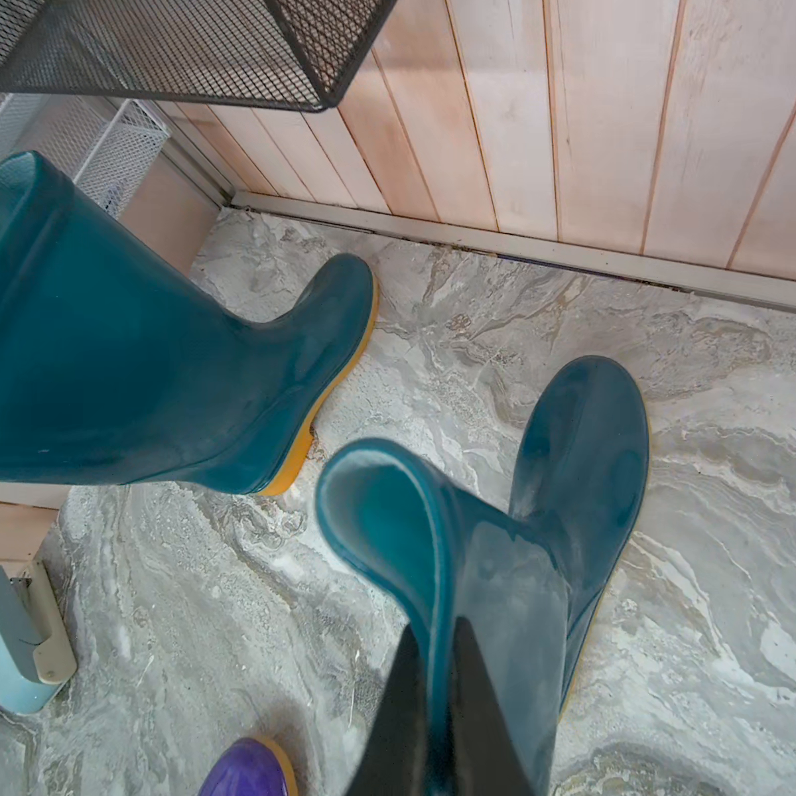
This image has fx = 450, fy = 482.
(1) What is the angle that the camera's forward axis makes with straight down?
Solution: 32 degrees.
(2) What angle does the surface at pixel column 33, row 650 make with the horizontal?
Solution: 85 degrees.
